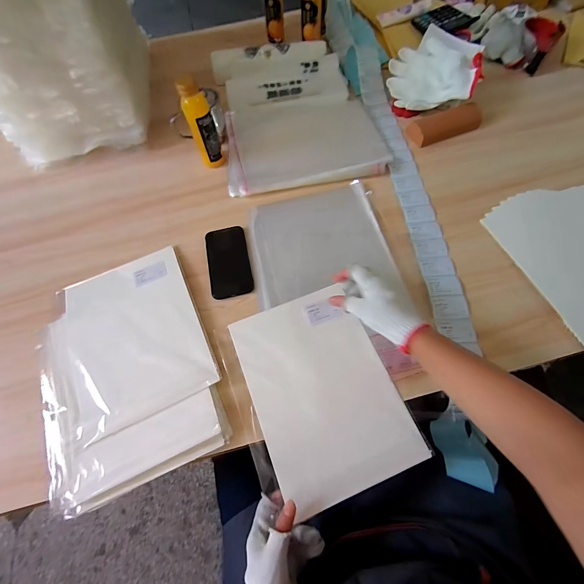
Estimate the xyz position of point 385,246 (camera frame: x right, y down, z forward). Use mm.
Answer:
(174, -85, 569)

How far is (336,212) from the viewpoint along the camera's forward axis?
617mm

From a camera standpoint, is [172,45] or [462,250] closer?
[462,250]

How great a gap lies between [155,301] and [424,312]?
18.08 inches

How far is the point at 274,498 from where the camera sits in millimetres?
408

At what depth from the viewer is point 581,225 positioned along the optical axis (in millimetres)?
615

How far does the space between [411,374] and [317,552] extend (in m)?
0.27

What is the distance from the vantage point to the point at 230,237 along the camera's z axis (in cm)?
59.8

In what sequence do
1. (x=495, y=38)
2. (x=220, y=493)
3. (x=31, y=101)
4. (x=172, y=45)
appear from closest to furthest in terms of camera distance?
(x=220, y=493) → (x=31, y=101) → (x=495, y=38) → (x=172, y=45)

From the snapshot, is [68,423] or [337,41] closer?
[68,423]

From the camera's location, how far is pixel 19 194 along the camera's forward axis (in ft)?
2.27

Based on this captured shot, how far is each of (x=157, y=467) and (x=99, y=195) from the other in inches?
24.87

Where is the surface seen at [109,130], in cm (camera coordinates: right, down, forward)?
(-40.5, -35.9, 67.9)

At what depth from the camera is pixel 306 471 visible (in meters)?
0.42

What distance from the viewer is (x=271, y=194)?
0.64 m

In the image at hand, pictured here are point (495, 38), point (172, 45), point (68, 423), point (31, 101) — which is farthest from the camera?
point (172, 45)

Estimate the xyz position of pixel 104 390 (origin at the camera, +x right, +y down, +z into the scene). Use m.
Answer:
(-0.290, 0.152, 0.472)

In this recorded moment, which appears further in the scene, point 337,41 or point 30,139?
point 337,41

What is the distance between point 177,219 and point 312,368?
0.40 metres

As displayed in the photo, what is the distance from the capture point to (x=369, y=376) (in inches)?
18.76

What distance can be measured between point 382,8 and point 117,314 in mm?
1038

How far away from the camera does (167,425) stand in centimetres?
44.6

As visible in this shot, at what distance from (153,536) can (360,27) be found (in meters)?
1.71
